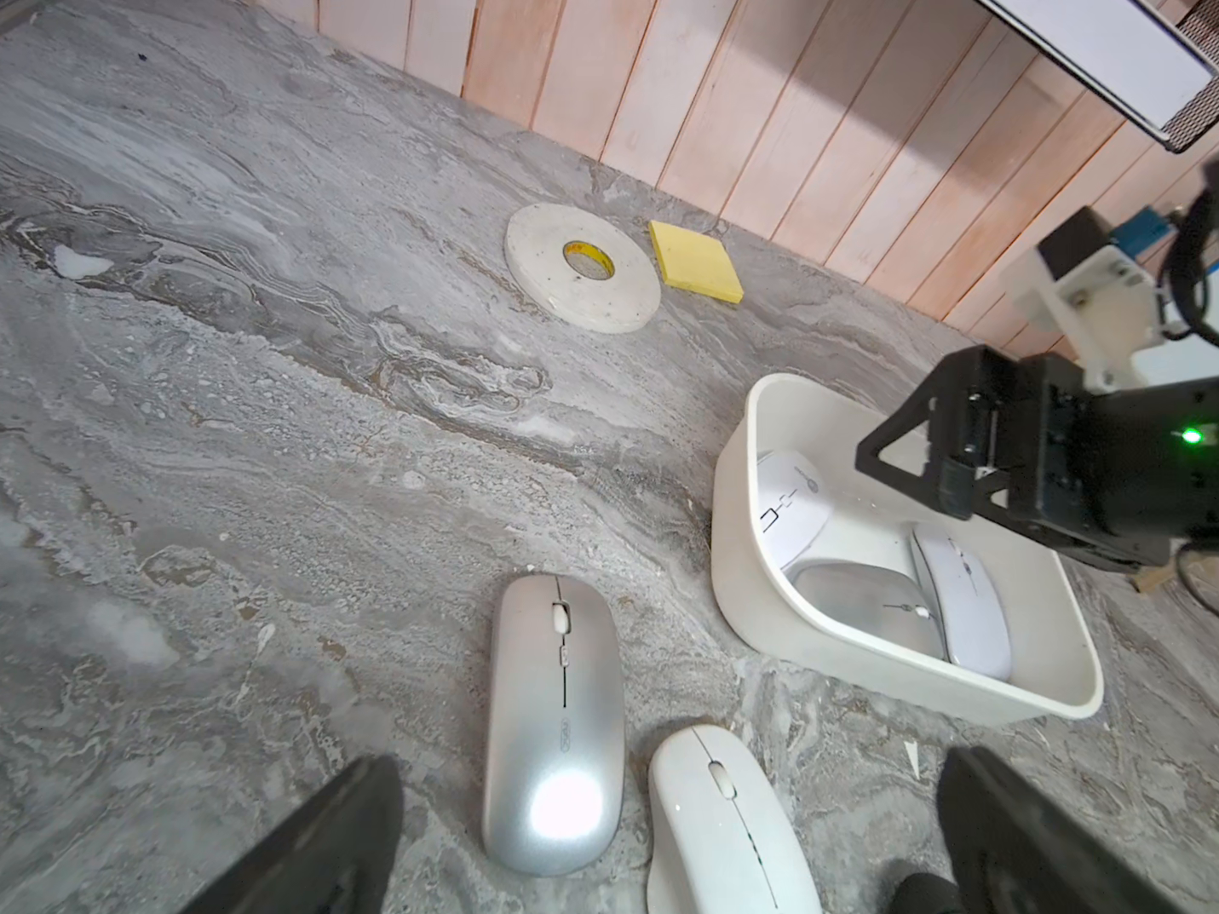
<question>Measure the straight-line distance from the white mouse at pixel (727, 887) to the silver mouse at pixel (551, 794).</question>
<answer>72 mm</answer>
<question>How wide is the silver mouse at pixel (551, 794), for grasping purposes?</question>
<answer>52 mm</answer>
